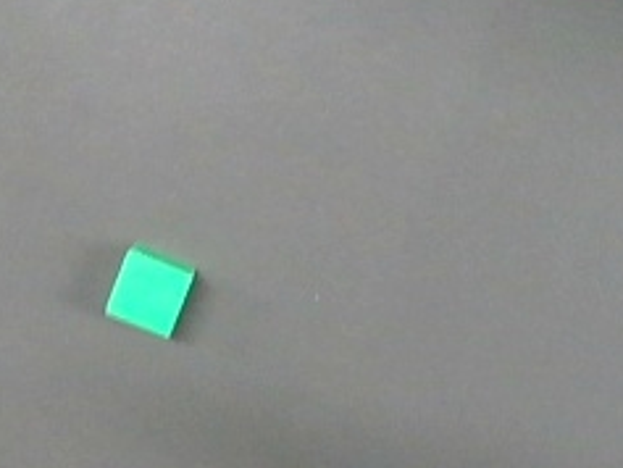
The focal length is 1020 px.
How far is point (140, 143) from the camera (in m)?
0.541
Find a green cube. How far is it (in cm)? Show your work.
Position in the image: (151, 290)
Edges: (135, 328), (164, 257)
Span in the image = sqrt((164 - 135)^2 + (328 - 257)^2) = 77 px
Actual span: about 4.1 cm
Depth = focal length * actual span / span in the image = 1020 * 4.1 / 77 = 54.3 cm
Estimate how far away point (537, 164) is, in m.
0.544
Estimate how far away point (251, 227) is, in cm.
55.1
